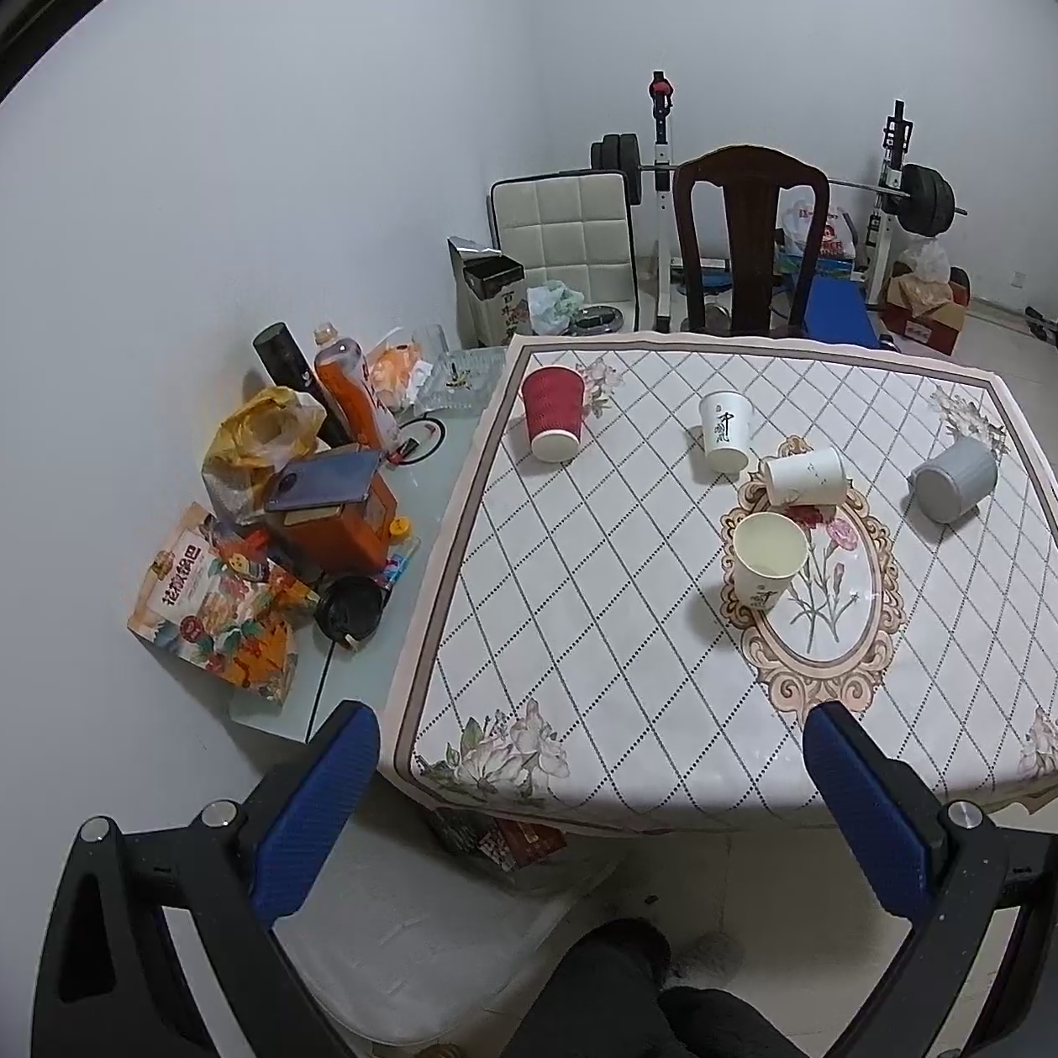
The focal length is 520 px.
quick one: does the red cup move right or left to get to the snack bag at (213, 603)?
left
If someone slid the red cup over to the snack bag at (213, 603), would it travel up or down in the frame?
down
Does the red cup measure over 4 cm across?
yes
